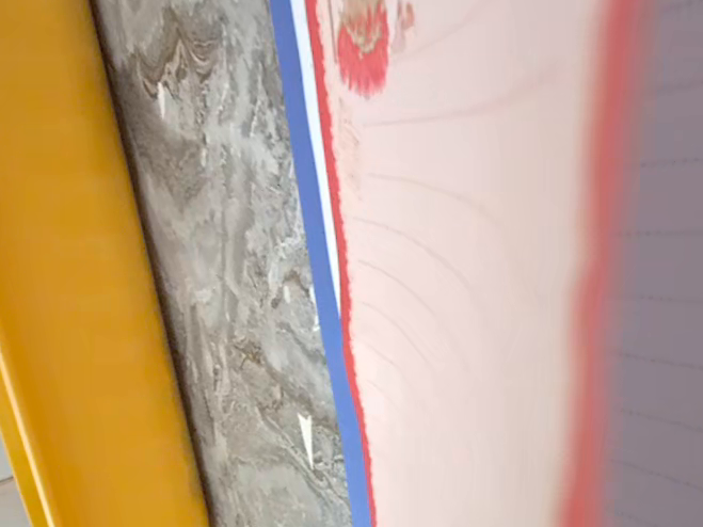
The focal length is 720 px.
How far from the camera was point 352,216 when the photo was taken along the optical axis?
0.178m

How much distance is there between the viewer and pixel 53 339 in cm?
30.7

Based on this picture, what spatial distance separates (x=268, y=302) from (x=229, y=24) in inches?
3.10

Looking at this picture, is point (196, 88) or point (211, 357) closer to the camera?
point (196, 88)

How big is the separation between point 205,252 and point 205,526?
145 millimetres

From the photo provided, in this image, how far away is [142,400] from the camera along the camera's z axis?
33.3cm

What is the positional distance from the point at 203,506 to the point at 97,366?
0.291 feet

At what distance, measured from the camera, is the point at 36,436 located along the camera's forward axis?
300 millimetres

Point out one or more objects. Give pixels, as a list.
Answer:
- top red-bordered sheet (477, 304)

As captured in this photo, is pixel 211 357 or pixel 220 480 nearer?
pixel 211 357

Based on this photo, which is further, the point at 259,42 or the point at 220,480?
the point at 220,480

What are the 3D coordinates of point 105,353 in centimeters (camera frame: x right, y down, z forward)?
(-10.5, 3.9, 32.2)

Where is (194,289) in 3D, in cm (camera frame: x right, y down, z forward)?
(-6.3, 1.2, 30.7)

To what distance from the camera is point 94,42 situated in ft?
1.083

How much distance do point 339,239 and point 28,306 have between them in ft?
0.558

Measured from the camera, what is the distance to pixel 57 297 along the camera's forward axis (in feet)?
1.015

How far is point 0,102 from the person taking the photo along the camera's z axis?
0.300 metres

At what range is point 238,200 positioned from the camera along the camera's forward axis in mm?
248
